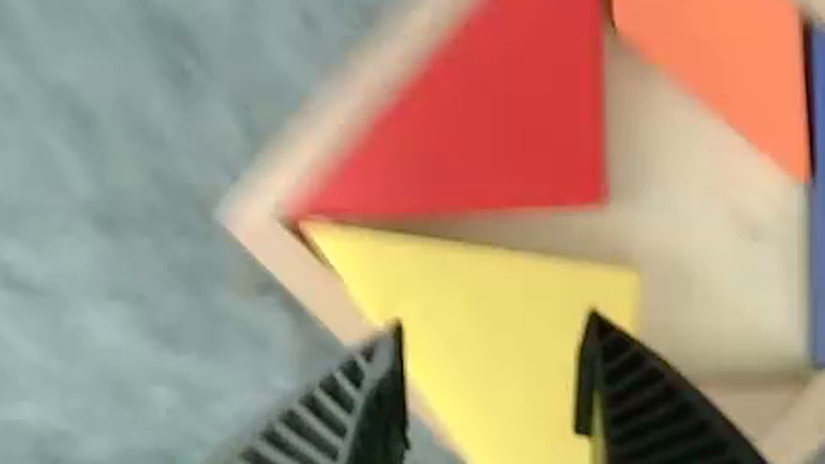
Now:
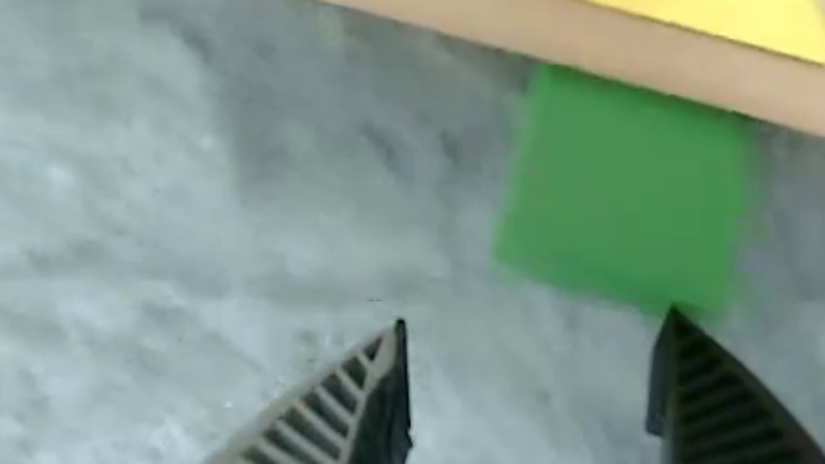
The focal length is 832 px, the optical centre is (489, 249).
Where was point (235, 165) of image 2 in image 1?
hidden
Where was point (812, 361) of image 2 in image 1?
out of view
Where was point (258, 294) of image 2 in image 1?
out of view
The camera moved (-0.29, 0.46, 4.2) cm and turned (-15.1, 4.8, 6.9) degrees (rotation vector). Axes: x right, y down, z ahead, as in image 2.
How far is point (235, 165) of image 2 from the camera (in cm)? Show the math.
Match in image 1: hidden, so can't triangulate
Depth ≈ 14.2 cm
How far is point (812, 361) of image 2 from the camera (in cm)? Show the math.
Match in image 1: out of view, so can't triangulate
Depth ≈ 14.4 cm
